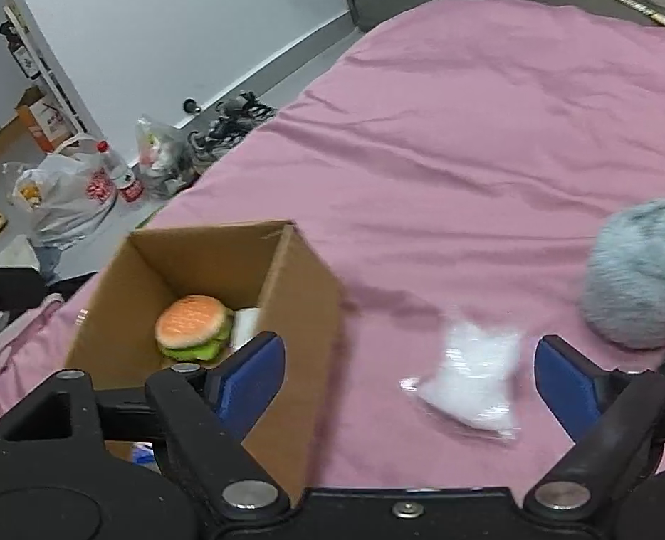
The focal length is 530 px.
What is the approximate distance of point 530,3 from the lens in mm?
571

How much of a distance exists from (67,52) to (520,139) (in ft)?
4.007

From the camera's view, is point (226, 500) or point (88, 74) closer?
point (226, 500)

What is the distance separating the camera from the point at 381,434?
1.047ft

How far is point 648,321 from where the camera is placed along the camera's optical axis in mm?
251

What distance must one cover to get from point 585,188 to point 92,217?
1375 mm

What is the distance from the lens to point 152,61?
4.403ft

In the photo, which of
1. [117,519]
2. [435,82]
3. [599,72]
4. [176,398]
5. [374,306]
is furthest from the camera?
[435,82]

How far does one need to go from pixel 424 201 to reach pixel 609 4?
460mm

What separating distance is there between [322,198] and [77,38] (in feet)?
3.604

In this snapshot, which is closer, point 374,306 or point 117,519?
point 117,519

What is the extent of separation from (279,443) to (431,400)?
0.300ft

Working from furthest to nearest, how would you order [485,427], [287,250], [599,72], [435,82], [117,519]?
[435,82]
[599,72]
[287,250]
[485,427]
[117,519]

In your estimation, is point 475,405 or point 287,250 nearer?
point 475,405

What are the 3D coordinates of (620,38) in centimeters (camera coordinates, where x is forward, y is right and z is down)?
(46.8, 30.4, -24.6)

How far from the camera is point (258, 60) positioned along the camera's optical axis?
5.119 feet

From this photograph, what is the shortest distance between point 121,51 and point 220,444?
4.766 ft

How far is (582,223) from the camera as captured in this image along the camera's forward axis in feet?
1.175

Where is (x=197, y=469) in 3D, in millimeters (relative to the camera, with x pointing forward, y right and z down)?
(67, -19, 27)

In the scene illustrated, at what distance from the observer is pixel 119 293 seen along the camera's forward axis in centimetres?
38.2

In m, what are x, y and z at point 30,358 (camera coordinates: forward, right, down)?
(0.481, -0.313, 0.097)

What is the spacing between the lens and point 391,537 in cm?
5.4

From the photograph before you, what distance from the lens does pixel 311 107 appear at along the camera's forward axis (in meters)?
0.580
